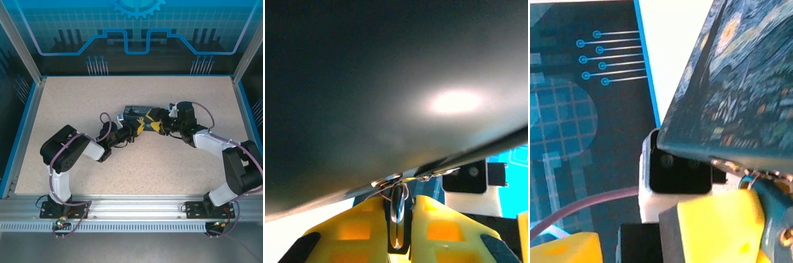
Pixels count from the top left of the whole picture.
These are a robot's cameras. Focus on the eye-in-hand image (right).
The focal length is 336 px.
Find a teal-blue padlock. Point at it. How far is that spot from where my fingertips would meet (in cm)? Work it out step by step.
Where the fingertips would meet: pixel (706, 248), depth ~ 9.3 cm
Teal-blue padlock: pixel (778, 226), depth ~ 11.5 cm
Forward = object depth - fingertip depth = 11.5 - 9.3 = 2.2 cm
Right of the fingertips ~ 2.5 cm
Down from the fingertips ~ 0.0 cm
Total distance = sqrt(forward**2 + right**2 + down**2) = sqrt(2.2**2 + 2.5**2 + 0.0**2) = 3.3 cm
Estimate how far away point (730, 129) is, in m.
0.11
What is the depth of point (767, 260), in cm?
12.8
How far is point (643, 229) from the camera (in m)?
0.18
